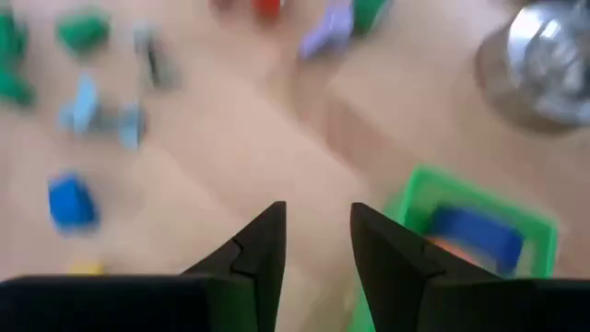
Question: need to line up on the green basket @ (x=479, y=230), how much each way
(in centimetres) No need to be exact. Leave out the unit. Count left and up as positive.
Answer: [-11, -5]

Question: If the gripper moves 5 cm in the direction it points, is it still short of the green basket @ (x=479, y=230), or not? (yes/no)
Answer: Yes.

